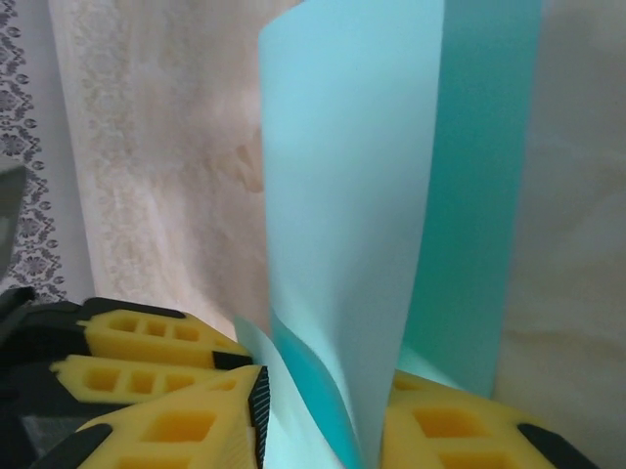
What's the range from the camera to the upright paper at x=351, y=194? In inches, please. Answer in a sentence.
The camera is separated from the upright paper at x=351, y=194 by 4.4 in.
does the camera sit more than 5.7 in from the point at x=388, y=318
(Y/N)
N
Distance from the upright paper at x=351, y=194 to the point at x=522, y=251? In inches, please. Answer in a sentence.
Measured point to point, the point at x=522, y=251 and the upright paper at x=351, y=194 are 1.9 in apart.
